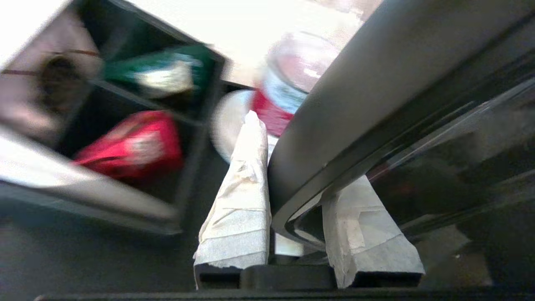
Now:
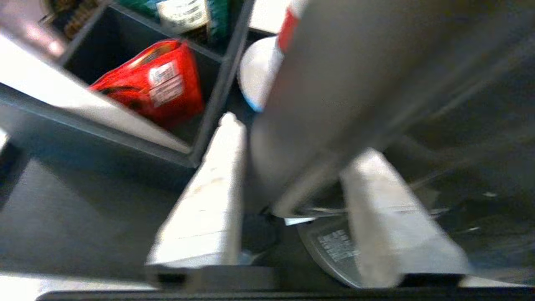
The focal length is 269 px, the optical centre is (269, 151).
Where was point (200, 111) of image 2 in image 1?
[179, 167]
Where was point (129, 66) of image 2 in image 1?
[115, 138]
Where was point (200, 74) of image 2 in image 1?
[181, 138]
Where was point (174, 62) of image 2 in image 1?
[156, 131]
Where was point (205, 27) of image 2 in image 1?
[185, 93]
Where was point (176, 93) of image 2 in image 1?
[159, 155]
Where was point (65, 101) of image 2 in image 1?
[53, 181]
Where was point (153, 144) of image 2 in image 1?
[137, 216]
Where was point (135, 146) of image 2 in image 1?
[120, 219]
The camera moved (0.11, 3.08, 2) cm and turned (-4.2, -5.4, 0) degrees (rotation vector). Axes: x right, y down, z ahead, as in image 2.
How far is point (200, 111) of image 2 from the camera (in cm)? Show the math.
In image 1: (179, 167)
Lens distortion: small
With the camera's turn undone = (179, 167) rotated by (4.2, 5.4, 0) degrees = (207, 147)
Parallax in y = 147 - 111 = 36 px
Pixels from centre = 147 - 151 = -4 px
Depth = (focal length * move down - pixels from centre * move ahead) / parallax = (269 * 3.08 - (-4) * 2) / 36 = (828.52 - (-8)) / 36 = 836.52 / 36 = 23.2 cm
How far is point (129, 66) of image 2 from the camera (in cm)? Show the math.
In image 1: (115, 138)
Lens distortion: small
With the camera's turn undone = (115, 138) rotated by (4.2, 5.4, 0) degrees = (146, 119)
Parallax in y = 119 - 66 = 53 px
Pixels from centre = 119 - 151 = -32 px
Depth = (focal length * move down - pixels from centre * move ahead) / parallax = (269 * 3.08 - (-32) * 2) / 53 = (828.52 - (-64)) / 53 = 892.52 / 53 = 16.8 cm
